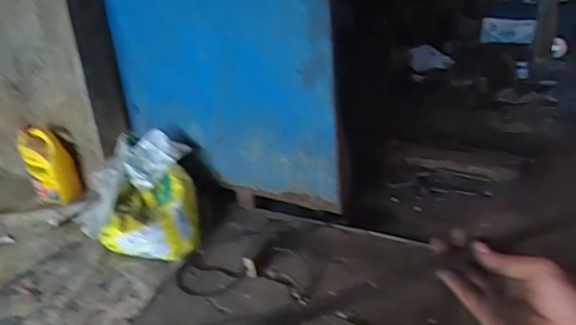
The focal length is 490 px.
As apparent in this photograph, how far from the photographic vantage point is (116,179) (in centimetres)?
171.6

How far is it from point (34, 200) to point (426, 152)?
5.236 feet

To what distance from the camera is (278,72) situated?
1.470m

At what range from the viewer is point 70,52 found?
1.782m

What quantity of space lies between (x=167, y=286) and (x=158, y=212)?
0.286 metres

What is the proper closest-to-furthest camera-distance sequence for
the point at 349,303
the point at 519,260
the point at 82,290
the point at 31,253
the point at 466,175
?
1. the point at 519,260
2. the point at 349,303
3. the point at 82,290
4. the point at 31,253
5. the point at 466,175

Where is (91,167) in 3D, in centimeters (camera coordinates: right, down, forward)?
(-77.6, 1.8, 194.4)

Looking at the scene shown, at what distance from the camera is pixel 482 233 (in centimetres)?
160.8

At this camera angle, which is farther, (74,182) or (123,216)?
(74,182)

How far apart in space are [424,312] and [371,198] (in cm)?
58.2

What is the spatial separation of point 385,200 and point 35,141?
1.343 m

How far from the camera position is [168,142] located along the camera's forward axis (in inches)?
68.70

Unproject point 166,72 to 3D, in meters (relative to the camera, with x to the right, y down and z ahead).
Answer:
(-0.443, -0.326, 1.787)

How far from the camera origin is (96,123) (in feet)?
6.127

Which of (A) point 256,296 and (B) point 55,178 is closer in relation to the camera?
(A) point 256,296

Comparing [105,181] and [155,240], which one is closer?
[155,240]

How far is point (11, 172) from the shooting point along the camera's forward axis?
2328 millimetres

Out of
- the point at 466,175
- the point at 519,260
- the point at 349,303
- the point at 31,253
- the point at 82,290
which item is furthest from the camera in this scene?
the point at 466,175

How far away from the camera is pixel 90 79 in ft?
5.963

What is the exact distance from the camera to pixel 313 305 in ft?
4.137

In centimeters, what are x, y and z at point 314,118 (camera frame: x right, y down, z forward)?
(8.1, -13.2, 147.7)

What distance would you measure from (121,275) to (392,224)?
83.2 cm

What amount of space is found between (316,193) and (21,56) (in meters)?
1.337
